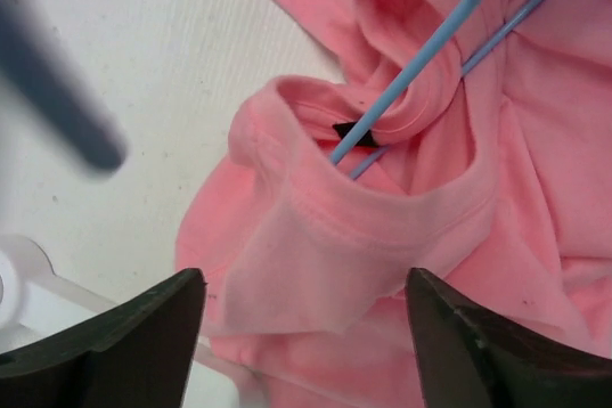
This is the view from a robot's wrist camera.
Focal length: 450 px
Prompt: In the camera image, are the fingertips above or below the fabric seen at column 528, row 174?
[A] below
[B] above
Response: [A] below

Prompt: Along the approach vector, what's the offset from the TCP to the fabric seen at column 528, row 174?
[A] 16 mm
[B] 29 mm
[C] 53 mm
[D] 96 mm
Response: [C] 53 mm

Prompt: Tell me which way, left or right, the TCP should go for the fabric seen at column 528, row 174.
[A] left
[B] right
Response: [B] right

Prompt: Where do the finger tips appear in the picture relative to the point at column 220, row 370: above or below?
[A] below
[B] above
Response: [B] above

